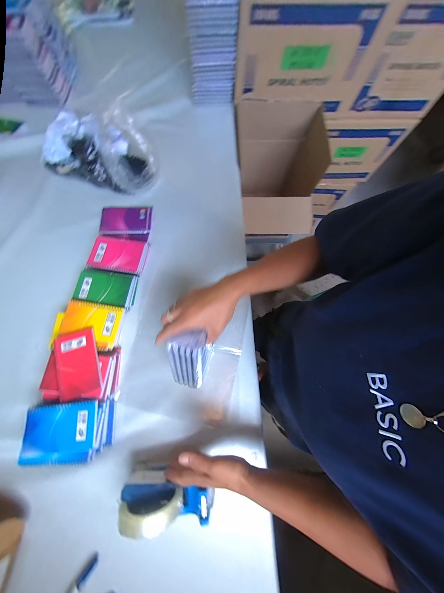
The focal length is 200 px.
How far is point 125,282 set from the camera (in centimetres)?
48.7

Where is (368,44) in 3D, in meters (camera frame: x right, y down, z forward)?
(0.422, -0.724, 0.562)

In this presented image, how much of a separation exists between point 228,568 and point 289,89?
127.7 centimetres

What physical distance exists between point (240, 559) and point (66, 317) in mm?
625

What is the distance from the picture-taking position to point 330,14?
1.718 ft

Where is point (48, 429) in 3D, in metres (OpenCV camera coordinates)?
(-0.326, 0.249, 0.367)

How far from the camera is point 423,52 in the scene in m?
0.581

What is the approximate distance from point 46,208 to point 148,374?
2.023 feet

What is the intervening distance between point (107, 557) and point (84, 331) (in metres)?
0.424

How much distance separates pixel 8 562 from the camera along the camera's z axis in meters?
0.333

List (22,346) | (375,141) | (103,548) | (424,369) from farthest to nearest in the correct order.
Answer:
(375,141) → (22,346) → (103,548) → (424,369)

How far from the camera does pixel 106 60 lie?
35.30 inches

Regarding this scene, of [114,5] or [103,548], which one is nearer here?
[103,548]

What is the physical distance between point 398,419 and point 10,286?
0.851m

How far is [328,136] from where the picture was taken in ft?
2.623

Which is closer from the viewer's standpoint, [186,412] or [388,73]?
[186,412]

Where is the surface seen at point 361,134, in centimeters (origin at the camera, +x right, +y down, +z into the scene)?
(57.1, -66.2, 80.1)

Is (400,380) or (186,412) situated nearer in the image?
(400,380)

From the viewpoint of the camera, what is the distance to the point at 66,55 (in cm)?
71.3

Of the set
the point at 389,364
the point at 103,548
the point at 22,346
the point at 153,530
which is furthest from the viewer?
the point at 22,346

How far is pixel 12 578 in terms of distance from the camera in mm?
336

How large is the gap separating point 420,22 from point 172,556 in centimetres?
143.6

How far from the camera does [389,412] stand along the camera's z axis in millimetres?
182
